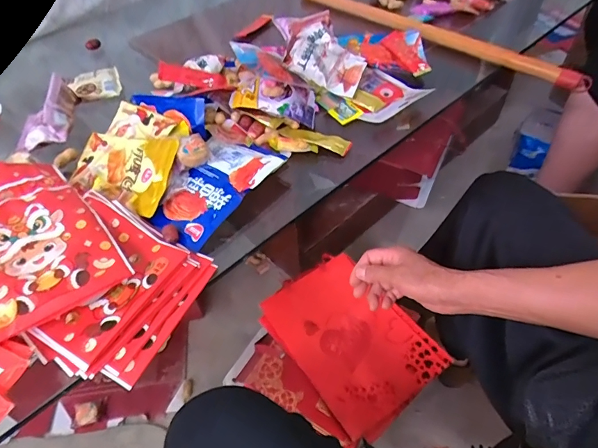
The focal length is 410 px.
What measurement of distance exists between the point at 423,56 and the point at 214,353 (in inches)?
28.29

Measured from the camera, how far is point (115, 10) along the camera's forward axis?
0.957 meters

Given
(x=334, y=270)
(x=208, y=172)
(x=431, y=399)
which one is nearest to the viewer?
(x=208, y=172)

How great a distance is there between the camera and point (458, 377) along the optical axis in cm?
81.6

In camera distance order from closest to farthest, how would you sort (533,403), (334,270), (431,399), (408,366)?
(533,403), (408,366), (334,270), (431,399)

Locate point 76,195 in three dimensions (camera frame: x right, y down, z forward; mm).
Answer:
(-263, -34, 478)

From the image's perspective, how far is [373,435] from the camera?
58.5 cm

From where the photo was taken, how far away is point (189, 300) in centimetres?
43.4

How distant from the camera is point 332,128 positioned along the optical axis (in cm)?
62.8

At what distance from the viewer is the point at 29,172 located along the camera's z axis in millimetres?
492

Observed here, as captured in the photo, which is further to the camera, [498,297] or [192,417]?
[498,297]

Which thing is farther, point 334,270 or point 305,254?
point 305,254

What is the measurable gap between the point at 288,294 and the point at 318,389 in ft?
0.558

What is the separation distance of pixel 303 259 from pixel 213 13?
29.00 inches

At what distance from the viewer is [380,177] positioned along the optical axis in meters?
0.924

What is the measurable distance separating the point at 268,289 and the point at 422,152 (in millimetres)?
491

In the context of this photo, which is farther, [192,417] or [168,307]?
[168,307]

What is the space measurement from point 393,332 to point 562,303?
316 millimetres

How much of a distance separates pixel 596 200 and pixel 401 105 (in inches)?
16.50

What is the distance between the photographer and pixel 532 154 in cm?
103.5

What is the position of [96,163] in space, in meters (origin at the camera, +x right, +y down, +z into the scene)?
(-0.272, -0.081, 0.543)

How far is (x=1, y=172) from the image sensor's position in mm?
477

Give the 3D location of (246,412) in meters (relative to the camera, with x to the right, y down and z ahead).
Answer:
(-0.047, 0.168, 0.360)
